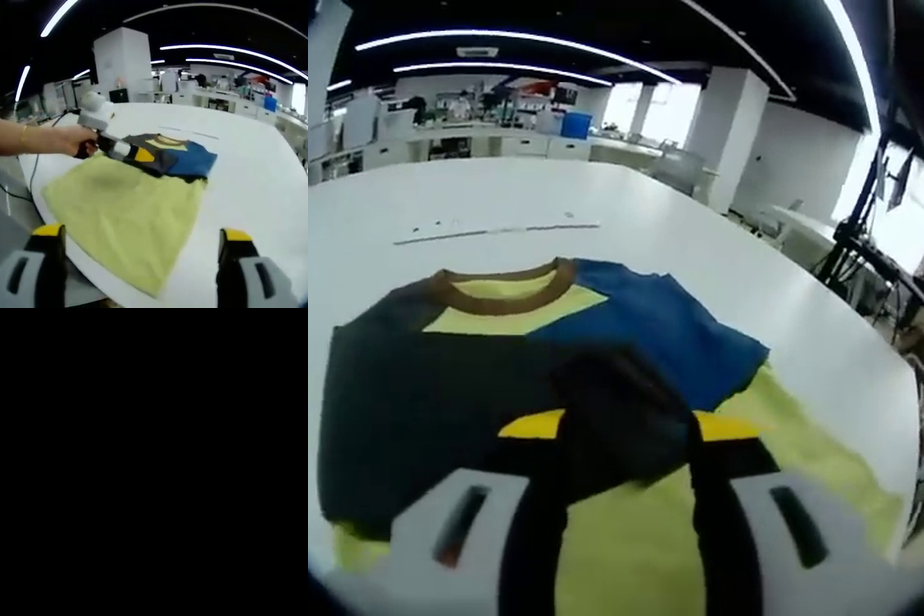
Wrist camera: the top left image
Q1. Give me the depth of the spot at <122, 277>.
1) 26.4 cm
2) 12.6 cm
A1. 2

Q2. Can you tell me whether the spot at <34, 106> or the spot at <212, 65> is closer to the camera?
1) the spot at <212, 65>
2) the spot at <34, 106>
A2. 2

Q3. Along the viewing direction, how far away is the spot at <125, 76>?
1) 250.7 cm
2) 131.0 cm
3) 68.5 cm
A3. 1

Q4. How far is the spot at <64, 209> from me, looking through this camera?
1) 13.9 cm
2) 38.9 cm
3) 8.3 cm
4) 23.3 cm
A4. 4

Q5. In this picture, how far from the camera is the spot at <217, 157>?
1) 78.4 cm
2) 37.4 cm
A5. 2

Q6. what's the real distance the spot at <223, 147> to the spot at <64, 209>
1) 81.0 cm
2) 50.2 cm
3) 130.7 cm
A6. 2

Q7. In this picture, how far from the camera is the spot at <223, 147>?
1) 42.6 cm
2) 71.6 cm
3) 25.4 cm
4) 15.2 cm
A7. 1

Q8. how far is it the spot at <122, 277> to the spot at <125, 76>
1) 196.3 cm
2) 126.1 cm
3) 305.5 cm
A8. 3

